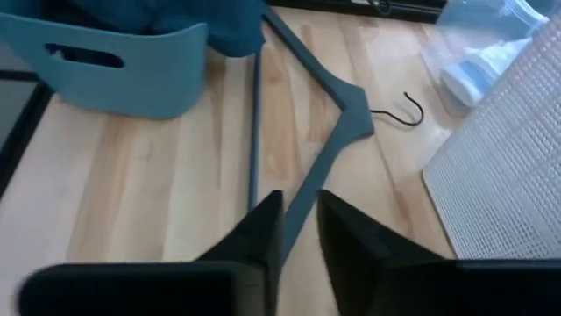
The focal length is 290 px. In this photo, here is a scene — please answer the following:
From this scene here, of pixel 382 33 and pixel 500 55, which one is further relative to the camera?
pixel 382 33

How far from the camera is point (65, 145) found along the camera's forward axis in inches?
11.09

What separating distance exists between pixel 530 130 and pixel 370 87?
0.220 metres

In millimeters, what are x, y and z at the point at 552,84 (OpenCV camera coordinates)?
(179, -47, 184)

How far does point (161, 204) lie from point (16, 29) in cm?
17.2

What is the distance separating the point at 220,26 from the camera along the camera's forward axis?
266 mm

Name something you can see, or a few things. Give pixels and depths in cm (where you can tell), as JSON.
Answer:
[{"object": "hanger", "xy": [351, 100]}, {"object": "grey bin", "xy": [114, 79], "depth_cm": 25.4}]

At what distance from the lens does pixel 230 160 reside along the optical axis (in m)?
0.301

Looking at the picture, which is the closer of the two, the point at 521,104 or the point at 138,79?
the point at 521,104

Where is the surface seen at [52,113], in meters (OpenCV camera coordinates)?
(-0.240, -0.046, 0.299)

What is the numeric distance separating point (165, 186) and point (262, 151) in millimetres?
106

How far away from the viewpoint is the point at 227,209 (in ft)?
0.891

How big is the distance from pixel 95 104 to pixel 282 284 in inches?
10.14

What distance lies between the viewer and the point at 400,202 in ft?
1.001

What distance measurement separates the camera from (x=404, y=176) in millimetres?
325

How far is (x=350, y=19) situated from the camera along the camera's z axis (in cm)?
48.7

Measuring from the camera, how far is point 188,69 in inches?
10.35

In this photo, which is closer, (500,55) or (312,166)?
(312,166)
